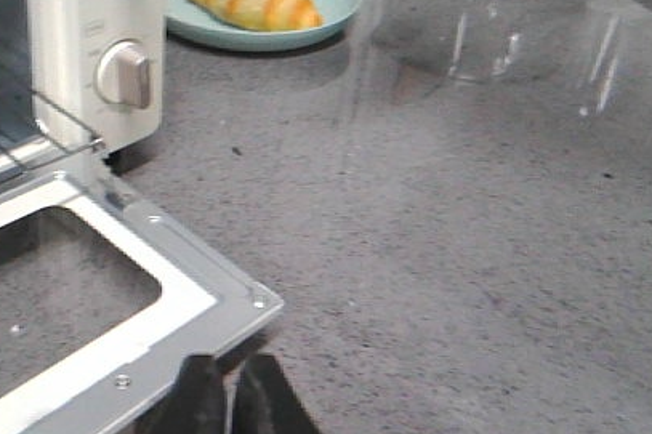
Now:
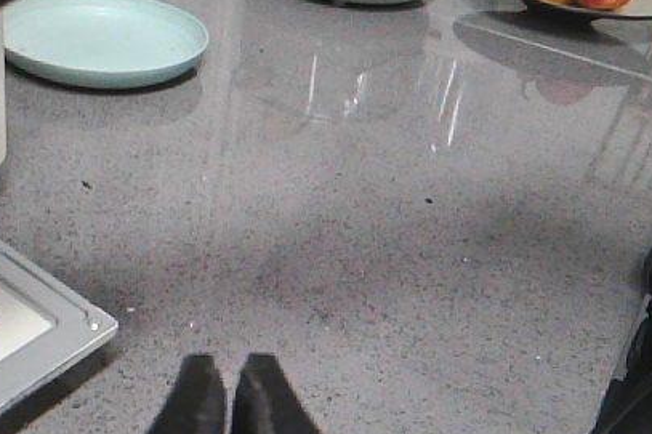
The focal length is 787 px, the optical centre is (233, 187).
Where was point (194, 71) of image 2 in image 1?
[343, 32]
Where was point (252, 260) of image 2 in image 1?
[413, 236]
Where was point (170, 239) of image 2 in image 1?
[325, 211]
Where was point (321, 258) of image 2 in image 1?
[488, 237]
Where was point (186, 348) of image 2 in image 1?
[345, 328]
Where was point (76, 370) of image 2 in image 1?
[242, 348]
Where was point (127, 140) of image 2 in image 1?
[275, 105]
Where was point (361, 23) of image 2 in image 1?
out of view
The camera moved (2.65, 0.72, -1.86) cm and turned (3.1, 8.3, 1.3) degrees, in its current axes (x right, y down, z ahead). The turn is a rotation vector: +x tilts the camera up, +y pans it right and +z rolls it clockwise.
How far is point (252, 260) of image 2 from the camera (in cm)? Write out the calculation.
In image 1: (413, 236)
Lens distortion: small
With the camera's turn undone = (413, 236) rotated by (-3.1, -8.3, -1.3) degrees = (298, 275)
Parallax in x = 298 - 252 = 46 px
Pixels from centre = 298 - 233 = 65 px
Depth = (focal length × move right - pixels from centre × move ahead) / parallax = (787 × 2.65 - 65 × (-1.86)) / 46 = (2085.55 - (-120.9)) / 46 = 2206.45 / 46 = 48.0 cm
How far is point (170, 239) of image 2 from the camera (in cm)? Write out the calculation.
In image 1: (325, 211)
Lens distortion: small
With the camera's turn undone = (325, 211) rotated by (-3.1, -8.3, -1.3) degrees = (212, 253)
Parallax in x = 212 - 170 = 42 px
Pixels from centre = 212 - 233 = -21 px
Depth = (focal length × move right - pixels from centre × move ahead) / parallax = (787 × 2.65 - (-21) × (-1.86)) / 42 = (2085.55 - 39.06) / 42 = 2046.49 / 42 = 48.7 cm
